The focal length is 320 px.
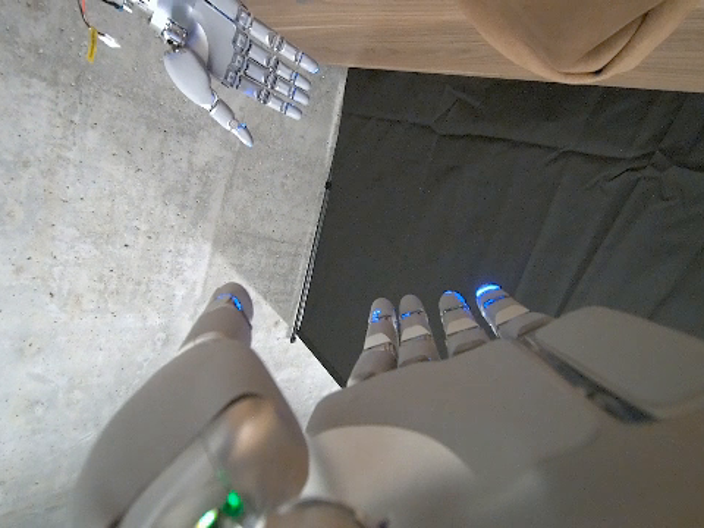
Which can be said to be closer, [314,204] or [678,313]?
[678,313]

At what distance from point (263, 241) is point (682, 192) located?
3.162 feet

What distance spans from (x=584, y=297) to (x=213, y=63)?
2.258 feet

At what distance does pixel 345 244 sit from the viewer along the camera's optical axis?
3.522 feet

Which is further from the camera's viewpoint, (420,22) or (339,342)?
(339,342)

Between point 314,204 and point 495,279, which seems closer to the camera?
point 495,279

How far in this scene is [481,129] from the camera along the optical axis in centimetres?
74.0

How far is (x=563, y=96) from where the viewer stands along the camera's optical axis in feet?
2.057

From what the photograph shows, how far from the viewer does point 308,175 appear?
1101 millimetres

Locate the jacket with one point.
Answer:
[574,35]

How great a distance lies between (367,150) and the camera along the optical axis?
3.277ft

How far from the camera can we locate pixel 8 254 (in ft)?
2.151

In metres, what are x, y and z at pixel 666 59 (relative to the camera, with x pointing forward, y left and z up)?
(0.426, -0.369, 0.221)

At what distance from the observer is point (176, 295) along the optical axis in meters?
0.953

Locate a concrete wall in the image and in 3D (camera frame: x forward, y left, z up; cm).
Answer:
[34,206], at (66.1, 69.1, 11.6)

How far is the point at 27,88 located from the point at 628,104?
1.073m

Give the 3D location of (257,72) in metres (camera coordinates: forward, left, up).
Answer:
(0.427, 0.125, 0.229)

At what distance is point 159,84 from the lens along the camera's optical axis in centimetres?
75.1

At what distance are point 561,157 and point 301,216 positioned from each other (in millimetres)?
753
